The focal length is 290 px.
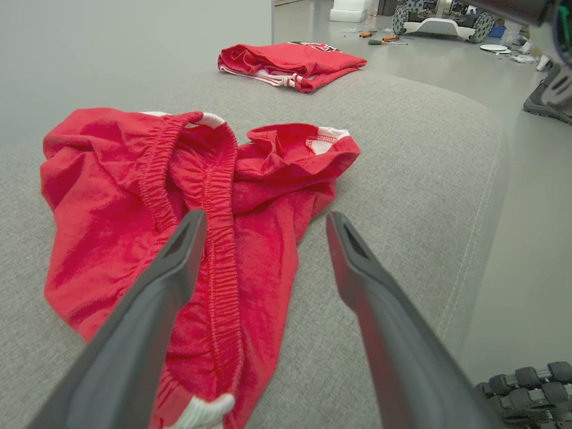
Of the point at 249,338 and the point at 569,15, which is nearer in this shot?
the point at 569,15

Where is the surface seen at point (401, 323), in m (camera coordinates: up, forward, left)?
(-0.023, 0.065, -0.025)

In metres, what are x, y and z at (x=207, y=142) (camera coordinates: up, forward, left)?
(0.050, 0.195, 0.054)

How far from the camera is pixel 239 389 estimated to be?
14.0 centimetres

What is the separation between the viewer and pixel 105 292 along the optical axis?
0.445 feet

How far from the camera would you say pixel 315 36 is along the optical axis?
2382 millimetres

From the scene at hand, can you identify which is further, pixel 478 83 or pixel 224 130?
pixel 478 83

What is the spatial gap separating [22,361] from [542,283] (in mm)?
855

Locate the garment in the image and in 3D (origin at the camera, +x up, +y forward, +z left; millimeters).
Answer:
(126, 196), at (11, 167, 96)

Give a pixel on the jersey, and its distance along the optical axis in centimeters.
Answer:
(292, 62), 42.7 centimeters

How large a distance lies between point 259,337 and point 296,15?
11.826ft

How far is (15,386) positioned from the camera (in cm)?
12.7

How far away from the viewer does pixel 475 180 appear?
298 millimetres

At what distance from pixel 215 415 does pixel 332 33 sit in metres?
2.862

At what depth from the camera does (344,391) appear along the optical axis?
0.511 feet

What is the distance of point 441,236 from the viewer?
9.49 inches

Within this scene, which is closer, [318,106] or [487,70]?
[318,106]

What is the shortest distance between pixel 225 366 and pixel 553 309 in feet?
2.381

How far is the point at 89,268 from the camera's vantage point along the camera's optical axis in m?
0.149
